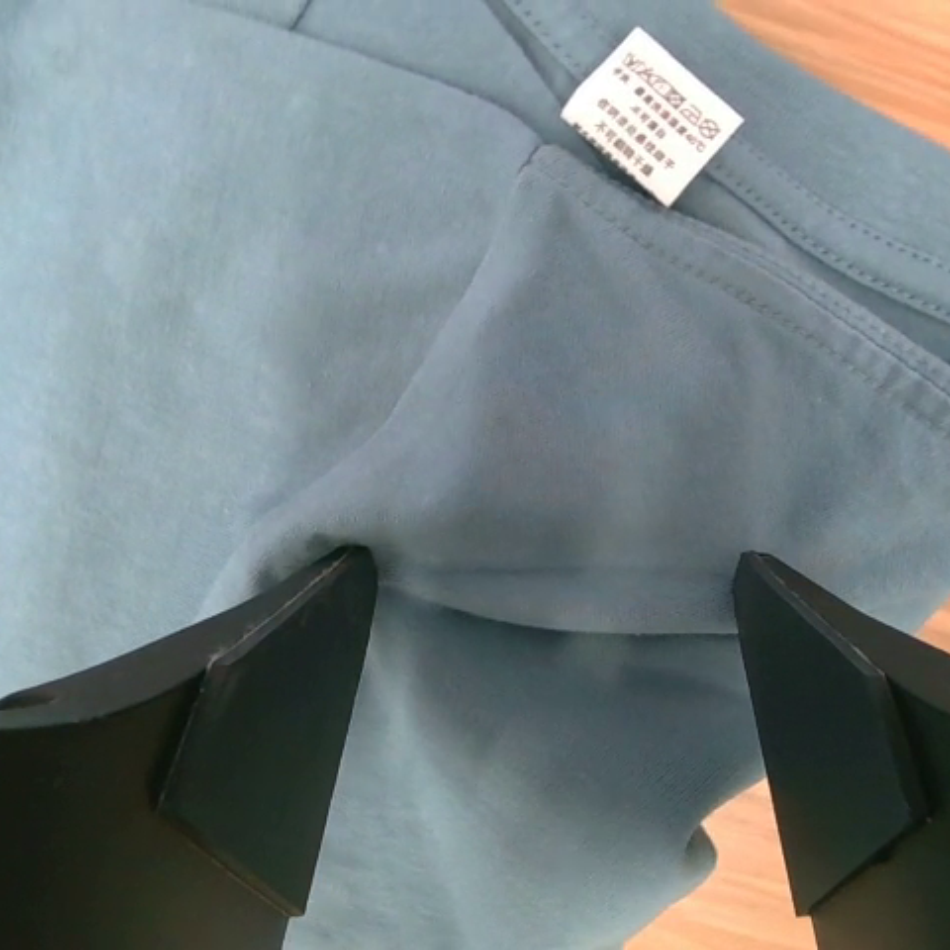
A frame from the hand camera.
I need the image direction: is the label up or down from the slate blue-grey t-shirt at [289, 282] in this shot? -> Up.
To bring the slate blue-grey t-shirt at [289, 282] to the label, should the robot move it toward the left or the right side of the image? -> Right.
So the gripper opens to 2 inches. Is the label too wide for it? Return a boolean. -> False
